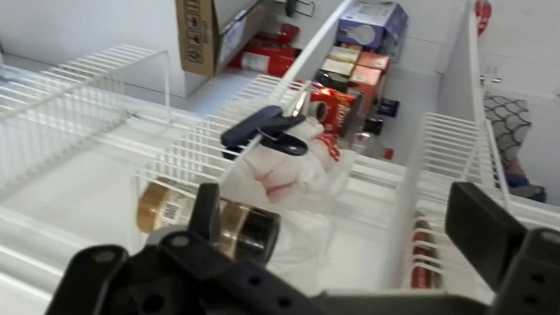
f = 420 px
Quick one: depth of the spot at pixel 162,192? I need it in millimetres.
The distance between the lens and the spot at pixel 162,192 is 307 mm.
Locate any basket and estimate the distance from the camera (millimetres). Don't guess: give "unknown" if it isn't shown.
195,152, 332 mm
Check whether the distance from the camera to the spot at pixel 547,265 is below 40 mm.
No.
